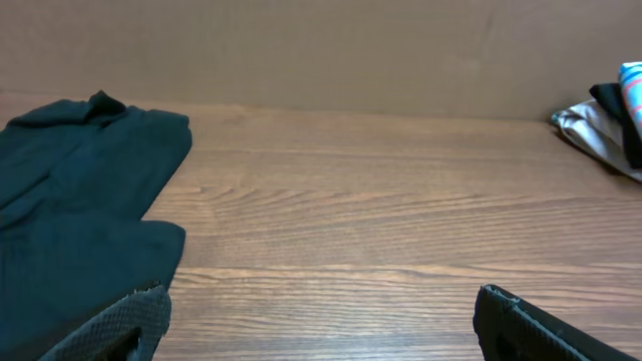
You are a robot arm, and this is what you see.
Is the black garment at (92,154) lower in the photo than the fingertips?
no
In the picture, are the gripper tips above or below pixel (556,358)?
above
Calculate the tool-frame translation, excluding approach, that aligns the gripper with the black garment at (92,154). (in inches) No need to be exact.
left 11 inches; down 3 inches
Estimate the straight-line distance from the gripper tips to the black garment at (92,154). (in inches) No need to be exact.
17 inches
